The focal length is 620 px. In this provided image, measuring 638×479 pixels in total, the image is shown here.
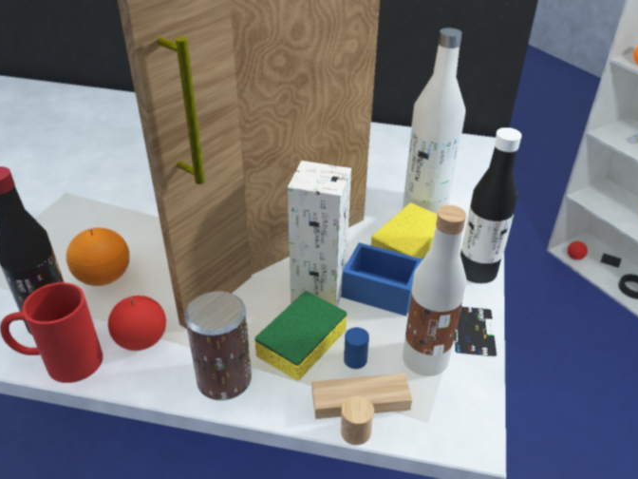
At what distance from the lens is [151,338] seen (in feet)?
2.538

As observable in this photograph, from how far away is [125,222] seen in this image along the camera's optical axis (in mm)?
1002

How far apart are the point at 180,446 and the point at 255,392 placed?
103.3 cm

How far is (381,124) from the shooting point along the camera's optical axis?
4.130 feet

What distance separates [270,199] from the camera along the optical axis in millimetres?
853

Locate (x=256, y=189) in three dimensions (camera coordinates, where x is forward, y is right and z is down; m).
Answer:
(0.828, -0.082, -0.066)

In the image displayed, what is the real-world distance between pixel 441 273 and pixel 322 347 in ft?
0.640

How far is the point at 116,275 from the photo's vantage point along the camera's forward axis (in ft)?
2.842

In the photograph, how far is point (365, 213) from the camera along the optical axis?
102.9 cm

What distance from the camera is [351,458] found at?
2.325ft

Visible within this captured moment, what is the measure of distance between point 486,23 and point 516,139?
437 millimetres

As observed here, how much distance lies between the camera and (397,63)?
1195mm

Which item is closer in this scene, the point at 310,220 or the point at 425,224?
the point at 310,220

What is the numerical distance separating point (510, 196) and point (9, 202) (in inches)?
23.71

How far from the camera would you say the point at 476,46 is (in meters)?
1.140

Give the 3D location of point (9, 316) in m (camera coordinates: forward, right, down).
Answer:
(0.724, -0.352, 0.087)

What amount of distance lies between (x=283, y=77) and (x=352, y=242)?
1.008 feet

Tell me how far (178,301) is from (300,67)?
329 millimetres

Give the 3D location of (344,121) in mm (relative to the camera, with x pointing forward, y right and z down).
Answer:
(864, 35, -164)
